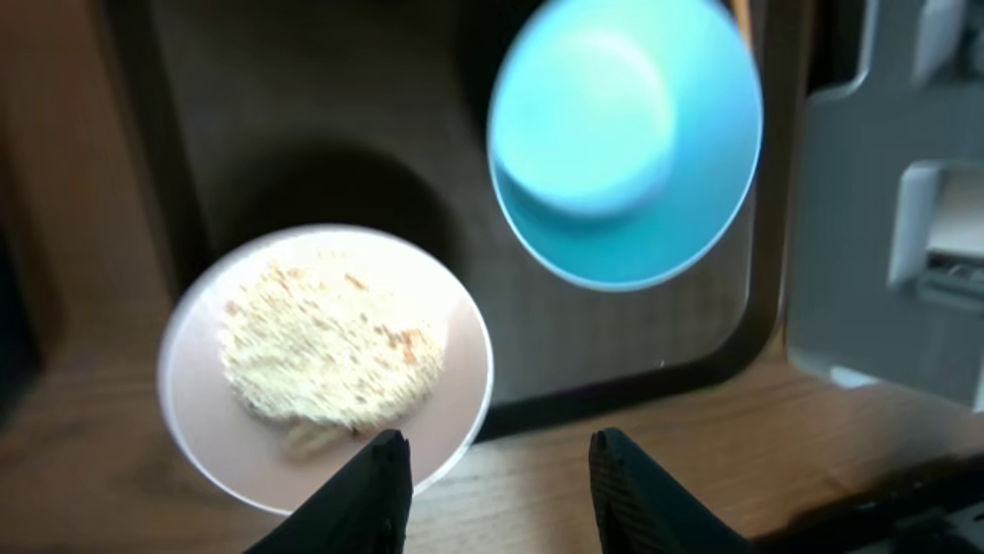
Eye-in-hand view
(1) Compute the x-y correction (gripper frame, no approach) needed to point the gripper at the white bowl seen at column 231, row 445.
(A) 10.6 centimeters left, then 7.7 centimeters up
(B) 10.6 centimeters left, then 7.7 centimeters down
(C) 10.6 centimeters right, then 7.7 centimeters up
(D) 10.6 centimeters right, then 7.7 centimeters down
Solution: (B) 10.6 centimeters left, then 7.7 centimeters down
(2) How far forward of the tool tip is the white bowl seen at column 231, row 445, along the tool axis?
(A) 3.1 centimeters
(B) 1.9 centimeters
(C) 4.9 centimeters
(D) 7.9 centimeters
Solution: (D) 7.9 centimeters
